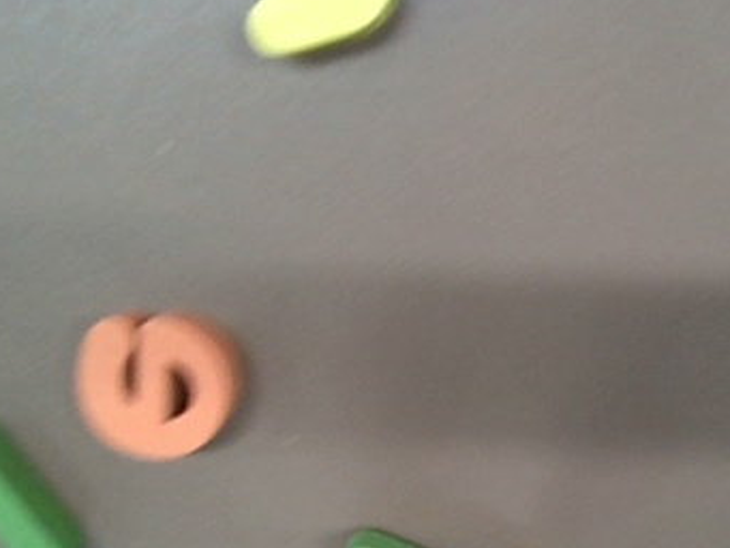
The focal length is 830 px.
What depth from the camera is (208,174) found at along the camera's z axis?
0.149m

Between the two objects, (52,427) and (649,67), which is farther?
(52,427)

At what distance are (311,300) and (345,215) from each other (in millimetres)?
16

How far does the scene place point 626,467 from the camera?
0.475 ft

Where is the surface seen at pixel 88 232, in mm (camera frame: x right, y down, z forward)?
(-47, -7, 154)

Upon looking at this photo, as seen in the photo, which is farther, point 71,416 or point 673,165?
point 71,416

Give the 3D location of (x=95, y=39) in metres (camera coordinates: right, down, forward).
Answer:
(-0.044, -0.039, 0.149)

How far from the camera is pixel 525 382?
146 mm

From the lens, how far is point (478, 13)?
13.9 centimetres

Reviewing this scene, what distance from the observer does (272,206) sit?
0.148 meters

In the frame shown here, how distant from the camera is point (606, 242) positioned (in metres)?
0.140

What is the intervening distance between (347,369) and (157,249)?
0.128ft

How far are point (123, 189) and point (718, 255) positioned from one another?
0.340 ft

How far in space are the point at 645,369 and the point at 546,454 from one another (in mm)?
24

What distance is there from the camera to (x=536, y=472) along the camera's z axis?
0.484ft

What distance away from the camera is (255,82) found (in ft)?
0.478

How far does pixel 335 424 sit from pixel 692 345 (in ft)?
0.217

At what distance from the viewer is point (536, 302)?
0.143 meters

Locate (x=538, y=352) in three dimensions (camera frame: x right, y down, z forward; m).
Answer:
(0.031, 0.014, 0.145)
